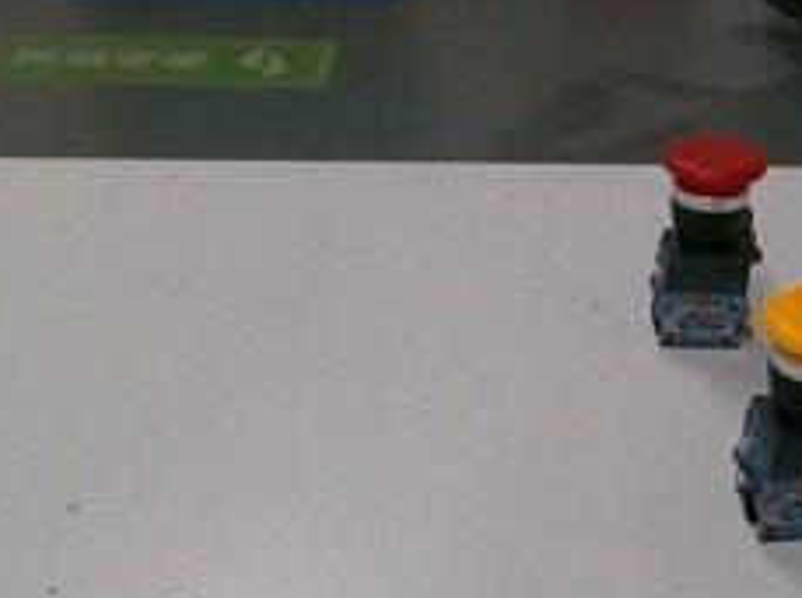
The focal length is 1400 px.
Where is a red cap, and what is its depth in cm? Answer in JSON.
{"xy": [716, 166], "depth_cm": 50.8}
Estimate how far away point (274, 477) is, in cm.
46.9
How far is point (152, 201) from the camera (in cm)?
64.9
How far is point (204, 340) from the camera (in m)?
0.542
